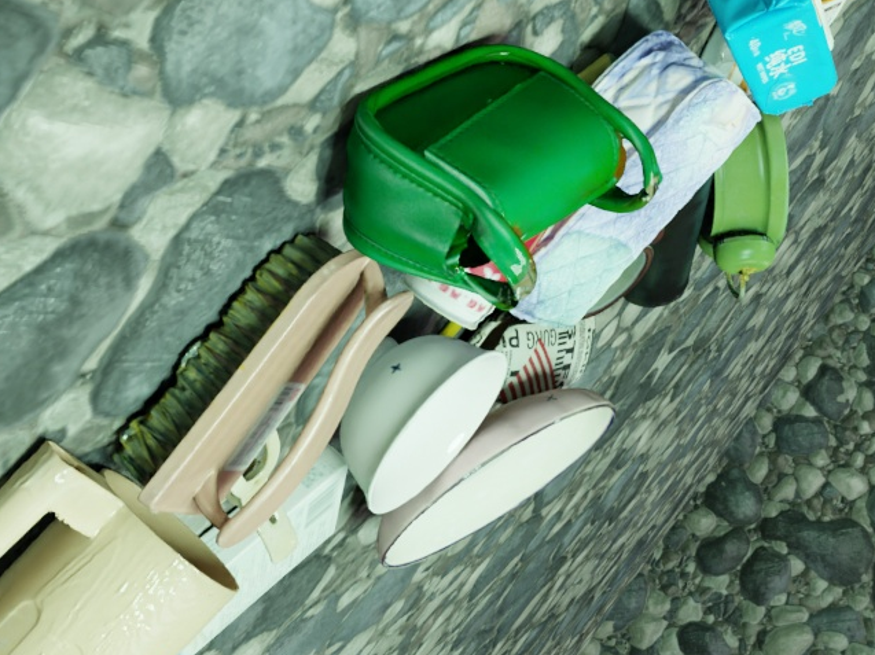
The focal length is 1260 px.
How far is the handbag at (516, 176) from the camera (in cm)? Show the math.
Opposite edges: (343, 178), (661, 178)
Physical size across the line of sight ≈ 15.0 cm
Size in the image = 661 − 343 = 318 px
Depth = focal length × physical size / size in the image = 1260 × 15.0 / 318 = 59.4 cm
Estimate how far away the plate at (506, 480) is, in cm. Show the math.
Opposite edges: (380, 562), (592, 391)
Physical size across the line of sight ≈ 19.1 cm
Size in the image = √((592 − 380)² + (562 − 391)²) = 272 px
Depth = focal length × physical size / size in the image = 1260 × 19.1 / 272 = 88.5 cm
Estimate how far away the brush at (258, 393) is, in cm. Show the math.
Opposite edges: (375, 262), (173, 515)
Physical size across the line of sight ≈ 15.1 cm
Size in the image = √((375 − 173)² + (515 − 262)²) = 324 px
Depth = focal length × physical size / size in the image = 1260 × 15.1 / 324 = 58.7 cm
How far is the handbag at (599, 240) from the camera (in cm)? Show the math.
Opposite edges: (718, 74), (513, 314)
Physical size across the line of sight ≈ 19.4 cm
Size in the image = √((718 − 513)² + (314 − 74)²) = 316 px
Depth = focal length × physical size / size in the image = 1260 × 19.4 / 316 = 77.4 cm
